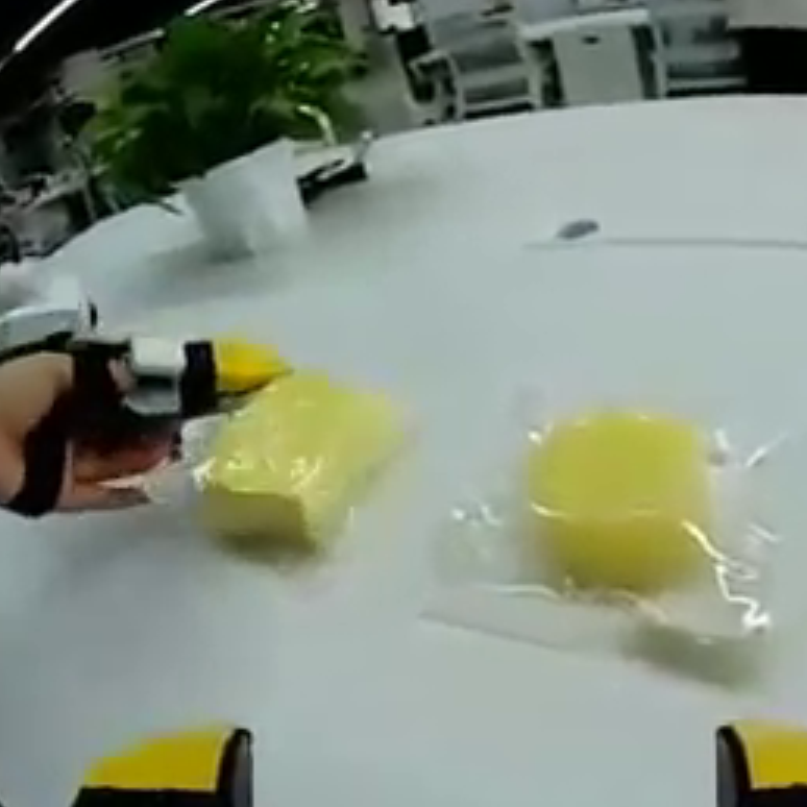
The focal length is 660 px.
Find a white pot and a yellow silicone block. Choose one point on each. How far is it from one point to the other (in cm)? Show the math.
White pot: pixel (245, 204), depth ≈ 74.8 cm
Yellow silicone block: pixel (620, 473), depth ≈ 26.5 cm
Offset in the image plane ≈ 46.9 cm
Depth offset = 74.8 − 26.5 = 48.3 cm
Straight-line distance = √(offset in the image plane² + depth offset²) = √(46.9² + 48.3²) = 67.3 cm
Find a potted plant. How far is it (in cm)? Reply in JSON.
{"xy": [198, 120], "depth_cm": 62.1}
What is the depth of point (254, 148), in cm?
71.6
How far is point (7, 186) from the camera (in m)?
4.358
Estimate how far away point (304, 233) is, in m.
0.809
